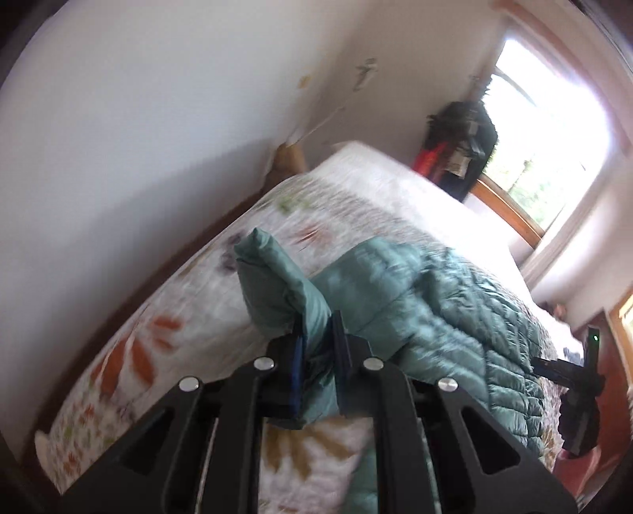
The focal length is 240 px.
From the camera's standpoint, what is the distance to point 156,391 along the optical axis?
0.589 ft

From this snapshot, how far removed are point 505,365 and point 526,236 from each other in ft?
7.096

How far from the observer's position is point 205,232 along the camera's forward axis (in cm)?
128.3

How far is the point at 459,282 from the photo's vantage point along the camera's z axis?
40.5 cm

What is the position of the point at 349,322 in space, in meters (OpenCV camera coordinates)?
(0.039, 0.073, 0.292)

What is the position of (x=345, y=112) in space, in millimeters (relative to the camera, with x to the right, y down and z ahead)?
(222, -1180, 1659)

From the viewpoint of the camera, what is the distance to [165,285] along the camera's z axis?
0.268m

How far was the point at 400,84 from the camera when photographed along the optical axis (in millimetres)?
1410

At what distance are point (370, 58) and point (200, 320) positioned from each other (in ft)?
6.629

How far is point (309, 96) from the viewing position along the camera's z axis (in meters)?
1.461

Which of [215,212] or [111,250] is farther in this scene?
[215,212]

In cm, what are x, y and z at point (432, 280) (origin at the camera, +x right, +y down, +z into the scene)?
(19.0, 3.0, 37.4)

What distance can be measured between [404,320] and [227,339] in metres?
0.221

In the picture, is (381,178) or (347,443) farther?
(381,178)

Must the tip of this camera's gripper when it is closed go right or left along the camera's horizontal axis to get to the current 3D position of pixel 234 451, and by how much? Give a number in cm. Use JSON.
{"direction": "left", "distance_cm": 1.8}

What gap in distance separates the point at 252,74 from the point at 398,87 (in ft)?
3.815

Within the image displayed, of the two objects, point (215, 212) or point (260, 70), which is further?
point (215, 212)

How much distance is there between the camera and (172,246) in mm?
1062

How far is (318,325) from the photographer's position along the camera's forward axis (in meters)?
0.109

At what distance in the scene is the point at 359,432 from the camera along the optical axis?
224 mm

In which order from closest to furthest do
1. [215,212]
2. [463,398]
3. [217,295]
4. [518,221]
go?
[463,398] < [217,295] < [215,212] < [518,221]

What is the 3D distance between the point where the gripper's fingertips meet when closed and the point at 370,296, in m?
0.197

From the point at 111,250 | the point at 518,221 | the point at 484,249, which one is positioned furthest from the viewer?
the point at 518,221

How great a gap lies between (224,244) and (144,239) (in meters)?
0.765

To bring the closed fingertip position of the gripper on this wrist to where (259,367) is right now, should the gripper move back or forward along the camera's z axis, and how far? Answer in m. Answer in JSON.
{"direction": "back", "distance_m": 0.058}

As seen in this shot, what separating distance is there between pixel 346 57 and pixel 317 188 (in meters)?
1.636

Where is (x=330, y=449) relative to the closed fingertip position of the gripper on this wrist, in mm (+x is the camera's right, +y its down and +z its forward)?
(14, 162, 71)
